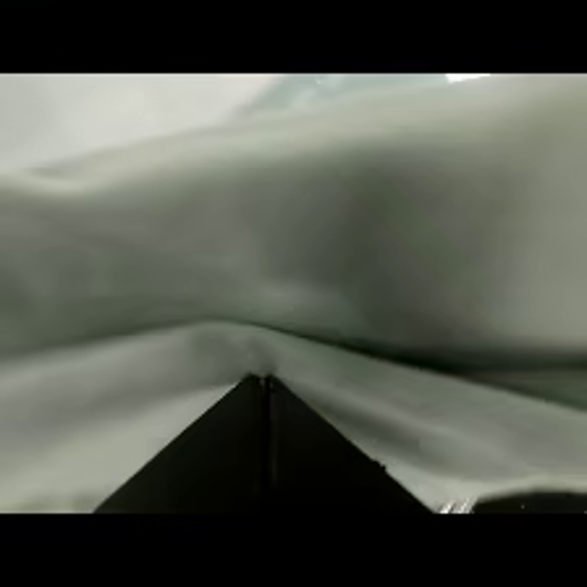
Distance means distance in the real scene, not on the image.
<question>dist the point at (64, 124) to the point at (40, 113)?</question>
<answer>0.3 inches.</answer>
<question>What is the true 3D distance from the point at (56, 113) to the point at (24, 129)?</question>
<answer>0.5 inches.</answer>
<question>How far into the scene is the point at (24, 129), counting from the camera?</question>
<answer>8.6 inches.</answer>
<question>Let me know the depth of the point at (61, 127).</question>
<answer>8.8 inches.</answer>
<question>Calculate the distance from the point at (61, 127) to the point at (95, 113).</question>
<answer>0.6 inches.</answer>
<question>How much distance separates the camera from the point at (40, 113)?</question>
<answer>8.7 inches.</answer>
